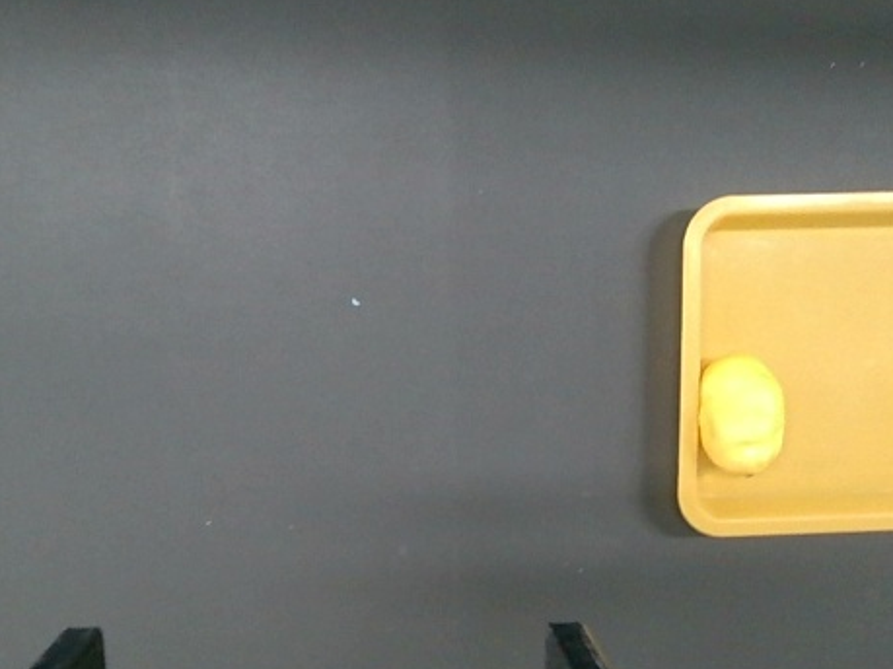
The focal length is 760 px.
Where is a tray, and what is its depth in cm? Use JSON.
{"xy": [857, 292], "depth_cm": 59.7}
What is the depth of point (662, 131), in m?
0.583
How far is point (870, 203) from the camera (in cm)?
56.7
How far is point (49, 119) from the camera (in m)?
0.574
